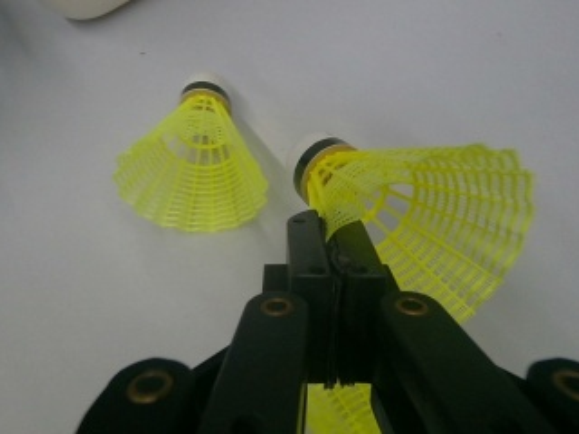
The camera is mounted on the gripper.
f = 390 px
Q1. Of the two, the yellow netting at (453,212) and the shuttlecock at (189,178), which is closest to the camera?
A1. the yellow netting

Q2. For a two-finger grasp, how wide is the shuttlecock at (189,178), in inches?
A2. approx. 2.8 in

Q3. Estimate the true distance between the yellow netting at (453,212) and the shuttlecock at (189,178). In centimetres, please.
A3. approx. 13.1 cm

